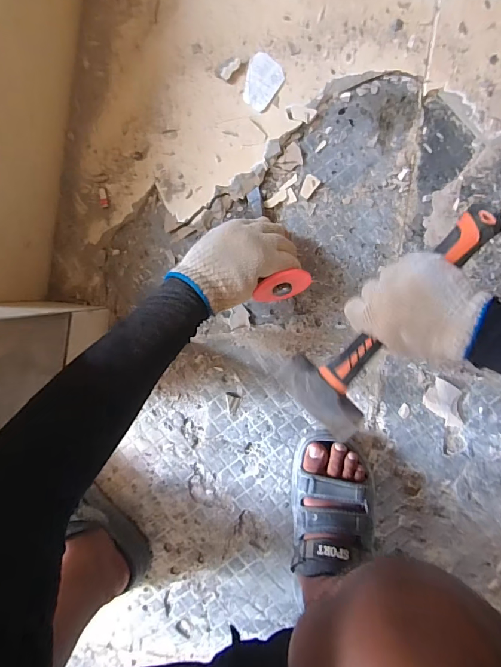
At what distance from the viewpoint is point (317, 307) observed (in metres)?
0.553

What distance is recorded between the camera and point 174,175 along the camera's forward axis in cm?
53.8

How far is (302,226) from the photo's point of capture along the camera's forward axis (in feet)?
1.775

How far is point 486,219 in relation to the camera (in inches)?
14.35

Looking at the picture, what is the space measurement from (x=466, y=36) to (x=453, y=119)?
11.2cm

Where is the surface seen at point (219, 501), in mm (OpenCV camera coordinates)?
(-42, 244, 598)

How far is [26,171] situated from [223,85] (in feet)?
0.928

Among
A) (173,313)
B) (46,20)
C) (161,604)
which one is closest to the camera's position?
(173,313)

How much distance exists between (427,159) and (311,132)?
0.169m

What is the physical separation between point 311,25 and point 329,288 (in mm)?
366

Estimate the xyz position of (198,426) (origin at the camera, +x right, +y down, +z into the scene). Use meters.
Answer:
(-0.074, 0.133, 0.589)

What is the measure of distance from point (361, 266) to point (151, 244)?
0.304 m

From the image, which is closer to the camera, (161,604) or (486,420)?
(486,420)

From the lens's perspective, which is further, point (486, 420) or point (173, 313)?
point (486, 420)

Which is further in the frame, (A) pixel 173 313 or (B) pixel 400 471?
(B) pixel 400 471

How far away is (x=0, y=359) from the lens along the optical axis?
0.359 metres

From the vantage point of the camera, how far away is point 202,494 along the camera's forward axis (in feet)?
1.964

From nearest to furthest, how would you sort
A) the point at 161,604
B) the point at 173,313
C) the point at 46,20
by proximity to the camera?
the point at 173,313
the point at 46,20
the point at 161,604

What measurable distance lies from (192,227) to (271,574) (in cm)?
51.6

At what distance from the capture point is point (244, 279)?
1.408ft

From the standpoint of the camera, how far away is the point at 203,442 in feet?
1.936

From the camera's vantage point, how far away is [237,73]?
0.514 m

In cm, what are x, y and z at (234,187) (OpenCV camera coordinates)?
(-2.2, -20.8, 53.3)
